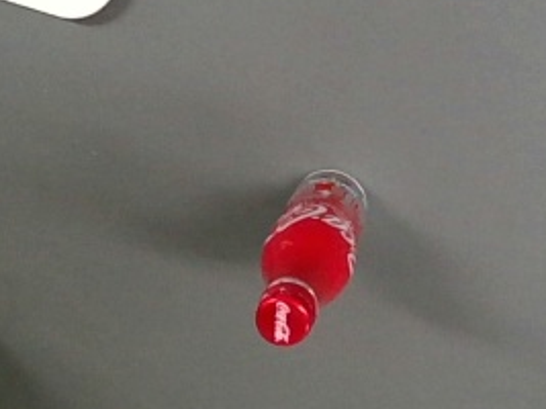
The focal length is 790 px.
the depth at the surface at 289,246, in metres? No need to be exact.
0.43 m.
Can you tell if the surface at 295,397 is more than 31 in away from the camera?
No.
